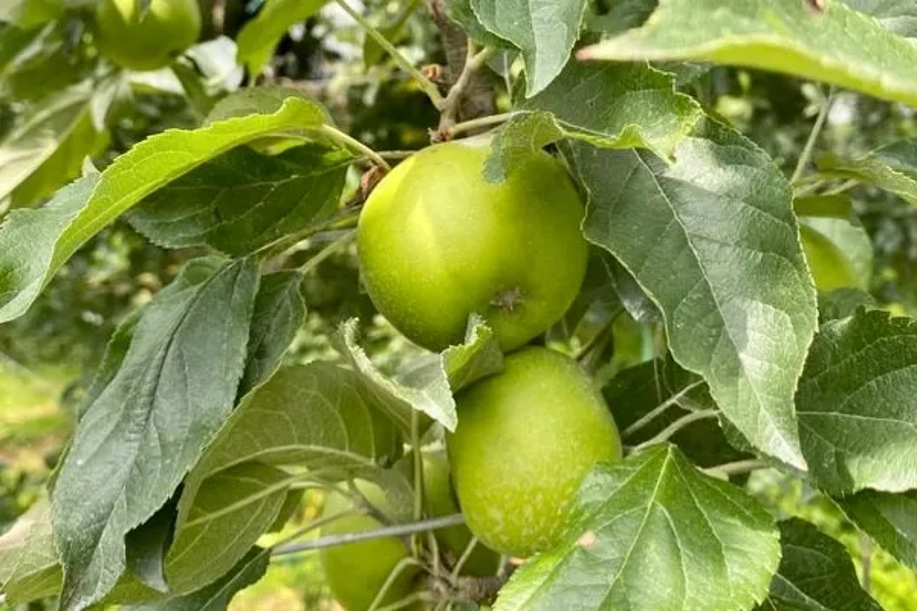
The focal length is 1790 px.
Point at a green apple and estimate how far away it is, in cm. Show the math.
Location: (471, 246)
Endpoints: (358, 246), (584, 246)
Span in pixels = 584 - 358 = 226 px
Physical span ~ 6.3 cm
Depth = focal length * physical span / span in pixels = 1790 * 6.3 / 226 = 49.9 cm
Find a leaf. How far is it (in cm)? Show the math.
Location: (716, 268)
Endpoints: (645, 151), (804, 463)
Span in pixels = sqrt((804 - 645)**2 + (463 - 151)**2) = 350 px
Physical span ~ 9.2 cm
Depth = focal length * physical span / span in pixels = 1790 * 9.2 / 350 = 47.1 cm
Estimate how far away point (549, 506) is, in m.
0.500
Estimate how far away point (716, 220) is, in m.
0.480
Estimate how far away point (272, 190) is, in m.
0.575
